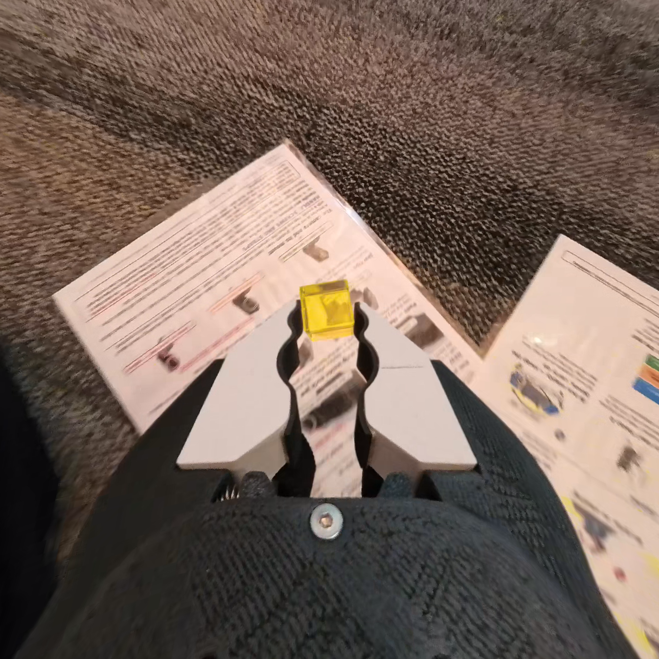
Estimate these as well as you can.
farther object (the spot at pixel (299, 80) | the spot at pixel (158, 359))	spot at pixel (299, 80)
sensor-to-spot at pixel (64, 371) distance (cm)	25
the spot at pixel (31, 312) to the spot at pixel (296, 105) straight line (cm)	35
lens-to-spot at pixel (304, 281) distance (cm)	27
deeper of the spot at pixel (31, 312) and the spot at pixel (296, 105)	spot at pixel (296, 105)
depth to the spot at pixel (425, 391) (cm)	8
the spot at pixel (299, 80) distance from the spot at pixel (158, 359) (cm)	35
